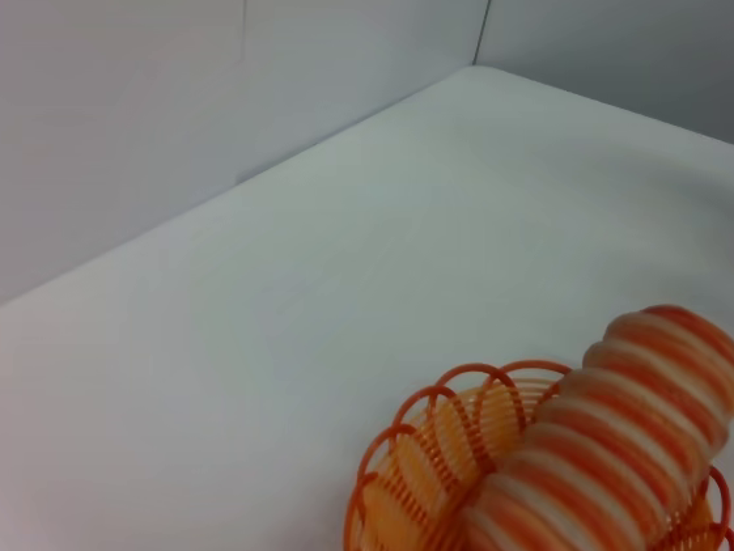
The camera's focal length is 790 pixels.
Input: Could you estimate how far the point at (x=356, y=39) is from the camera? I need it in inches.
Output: around 25.8 inches
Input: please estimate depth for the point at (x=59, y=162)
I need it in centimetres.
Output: around 43.2 centimetres
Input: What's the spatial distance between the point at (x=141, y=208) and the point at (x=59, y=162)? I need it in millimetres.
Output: around 80 millimetres
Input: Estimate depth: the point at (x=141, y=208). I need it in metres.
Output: around 0.506 metres
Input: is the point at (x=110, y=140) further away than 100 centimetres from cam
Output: no
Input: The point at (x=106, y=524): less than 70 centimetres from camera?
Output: yes
